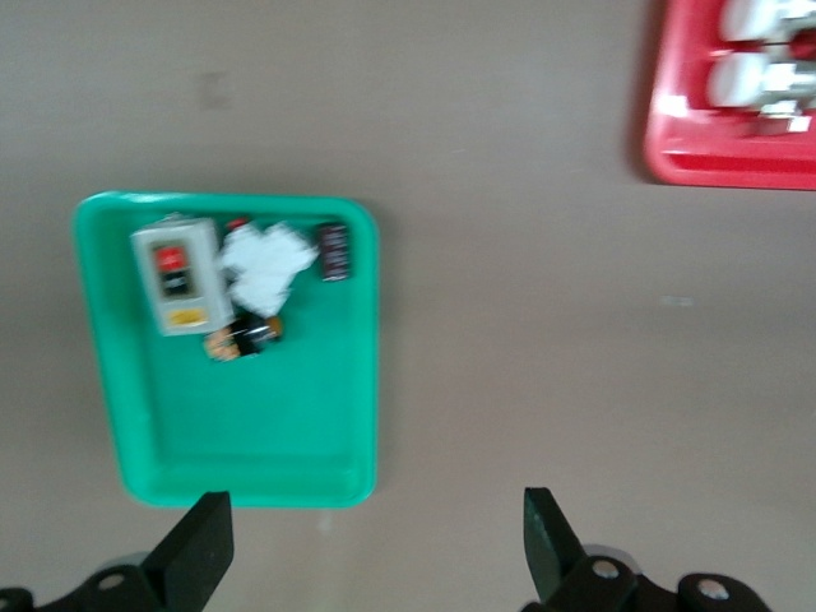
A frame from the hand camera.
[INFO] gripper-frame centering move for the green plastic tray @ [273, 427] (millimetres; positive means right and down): (-140, 96)
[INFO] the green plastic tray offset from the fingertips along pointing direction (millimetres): 363
